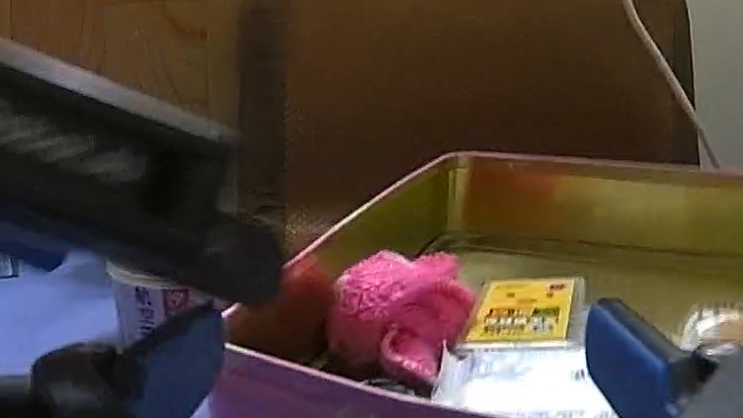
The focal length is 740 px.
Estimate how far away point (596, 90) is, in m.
0.565
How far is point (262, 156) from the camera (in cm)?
56.3
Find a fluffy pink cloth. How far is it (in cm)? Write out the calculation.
Position in the image: (395, 316)
Edge pixels: (336, 287), (461, 331)
Apparent size = sqrt((461 - 336)**2 + (331 - 287)**2) = 133 px
True size ~ 5.9 cm
Depth = focal length * true size / apparent size = 740 * 5.9 / 133 = 32.8 cm
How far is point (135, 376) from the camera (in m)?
0.097
